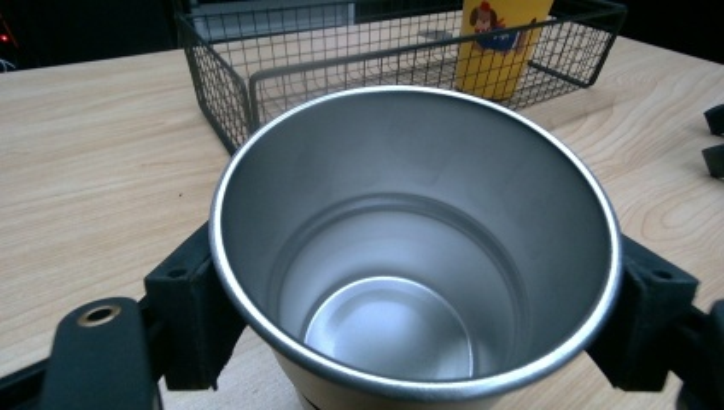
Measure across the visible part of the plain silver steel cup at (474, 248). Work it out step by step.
Actual span ≈ 7.0 cm
Edges: (212, 248), (618, 248)
Span in pixels = 618 - 212 = 406 px
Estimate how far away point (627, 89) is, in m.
0.393
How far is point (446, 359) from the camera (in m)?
0.107
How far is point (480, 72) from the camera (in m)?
0.331
